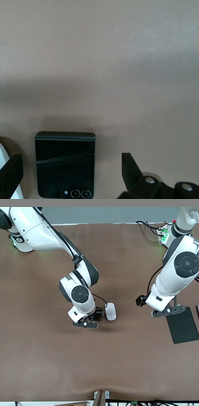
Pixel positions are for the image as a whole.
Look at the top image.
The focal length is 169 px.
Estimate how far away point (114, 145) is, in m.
0.21
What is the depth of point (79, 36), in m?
0.19
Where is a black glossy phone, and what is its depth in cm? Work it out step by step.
Location: (65, 164)
Edge pixels: (36, 164), (94, 166)
Apparent size = √((94 − 36)² + (166 − 164)²) = 58 px
Actual size ≈ 6.9 cm
Distance = focal length × actual size ÷ apparent size = 169 × 6.9 ÷ 58 = 20.1 cm
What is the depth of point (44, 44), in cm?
19.2
